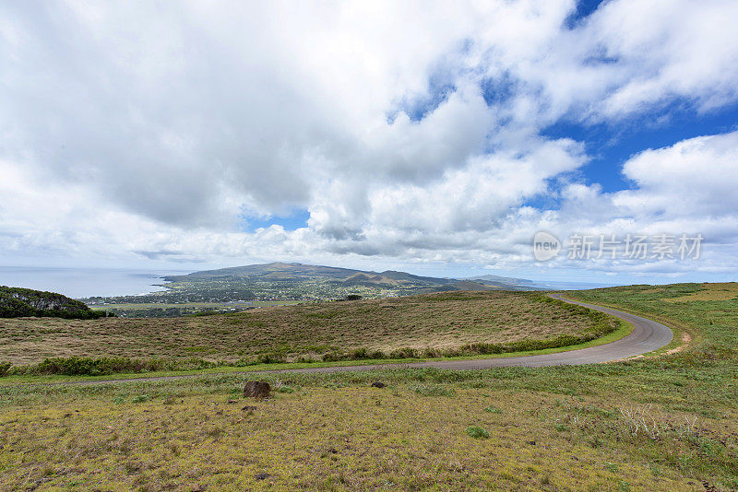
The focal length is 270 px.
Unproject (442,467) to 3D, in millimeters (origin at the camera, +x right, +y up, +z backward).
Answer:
(2146, -6493, -7914)

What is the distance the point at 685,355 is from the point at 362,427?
3073 centimetres

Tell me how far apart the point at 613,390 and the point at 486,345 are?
1369 cm

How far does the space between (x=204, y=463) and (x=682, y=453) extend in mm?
15163

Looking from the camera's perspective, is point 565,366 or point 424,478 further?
point 565,366

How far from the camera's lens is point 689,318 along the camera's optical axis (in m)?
40.2

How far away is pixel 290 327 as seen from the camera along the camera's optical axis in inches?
2331

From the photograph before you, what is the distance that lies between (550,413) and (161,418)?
17104 mm

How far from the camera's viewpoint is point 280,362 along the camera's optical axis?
2706 centimetres

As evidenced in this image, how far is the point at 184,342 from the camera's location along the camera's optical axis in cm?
4356

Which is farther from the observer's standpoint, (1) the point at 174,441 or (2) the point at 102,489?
(1) the point at 174,441

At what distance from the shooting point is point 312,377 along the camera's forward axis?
64.1ft

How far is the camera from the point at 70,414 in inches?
449

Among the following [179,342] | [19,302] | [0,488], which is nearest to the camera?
[0,488]

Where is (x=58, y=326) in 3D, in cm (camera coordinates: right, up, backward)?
(-5144, -1338, -4481)

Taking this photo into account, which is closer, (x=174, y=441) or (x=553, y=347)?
(x=174, y=441)

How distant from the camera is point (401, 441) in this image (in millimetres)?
9539

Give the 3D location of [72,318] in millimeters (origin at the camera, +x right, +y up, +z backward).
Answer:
(-62791, -15332, -57250)

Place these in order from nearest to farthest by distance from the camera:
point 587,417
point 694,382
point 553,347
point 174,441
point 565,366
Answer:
point 174,441 → point 587,417 → point 694,382 → point 565,366 → point 553,347

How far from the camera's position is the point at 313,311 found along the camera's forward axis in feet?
259

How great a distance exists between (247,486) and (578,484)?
873cm

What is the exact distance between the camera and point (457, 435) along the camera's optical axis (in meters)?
10.2

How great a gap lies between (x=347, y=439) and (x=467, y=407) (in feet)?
22.5
